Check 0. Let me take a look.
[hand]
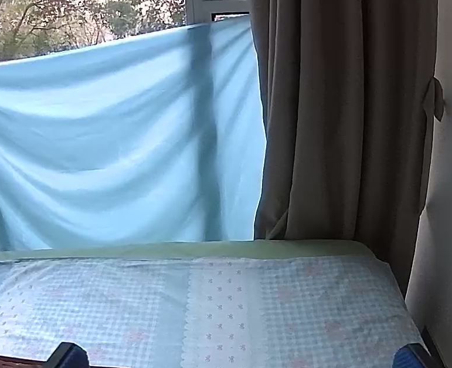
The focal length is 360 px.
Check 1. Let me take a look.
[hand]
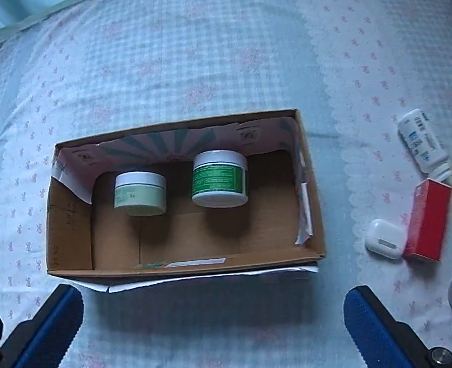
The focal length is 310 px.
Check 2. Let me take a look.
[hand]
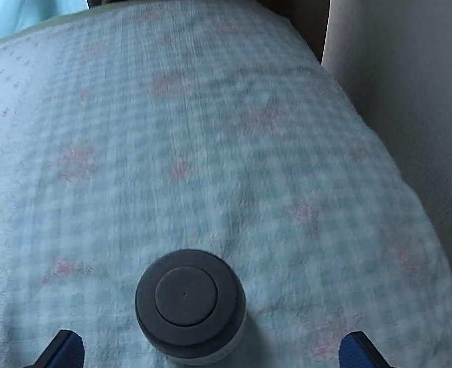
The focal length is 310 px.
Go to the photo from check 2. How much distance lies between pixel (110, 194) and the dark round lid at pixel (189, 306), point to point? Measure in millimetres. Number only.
124
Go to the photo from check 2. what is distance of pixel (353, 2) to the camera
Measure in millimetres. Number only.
474
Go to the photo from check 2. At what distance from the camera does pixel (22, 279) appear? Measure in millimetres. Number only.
175
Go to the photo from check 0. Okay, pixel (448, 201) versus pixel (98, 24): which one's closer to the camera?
pixel (448, 201)
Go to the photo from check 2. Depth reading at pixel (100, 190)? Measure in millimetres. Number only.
221
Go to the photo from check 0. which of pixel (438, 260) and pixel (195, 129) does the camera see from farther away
pixel (195, 129)
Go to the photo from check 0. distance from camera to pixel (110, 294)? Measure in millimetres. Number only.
847
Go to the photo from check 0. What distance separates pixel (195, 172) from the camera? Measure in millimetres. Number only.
1185
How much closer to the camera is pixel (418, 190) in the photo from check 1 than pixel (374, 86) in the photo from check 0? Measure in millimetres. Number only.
443
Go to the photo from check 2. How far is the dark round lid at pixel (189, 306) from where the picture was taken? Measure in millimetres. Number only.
127
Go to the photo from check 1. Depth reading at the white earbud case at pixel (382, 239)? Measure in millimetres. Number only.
352
